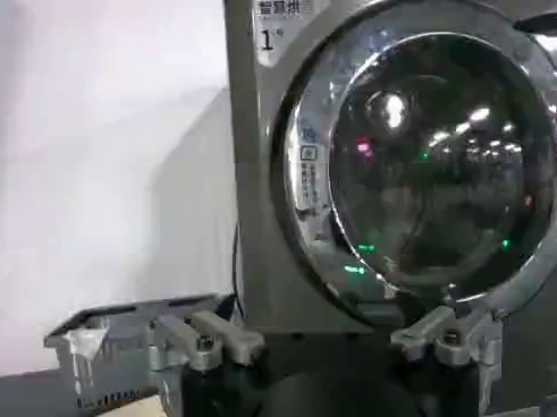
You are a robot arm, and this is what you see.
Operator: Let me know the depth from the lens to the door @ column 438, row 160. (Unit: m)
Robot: Roughly 0.61 m.
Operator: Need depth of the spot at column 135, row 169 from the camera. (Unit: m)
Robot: The depth is 1.37 m.
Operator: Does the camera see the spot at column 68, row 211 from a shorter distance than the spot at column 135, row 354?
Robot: no
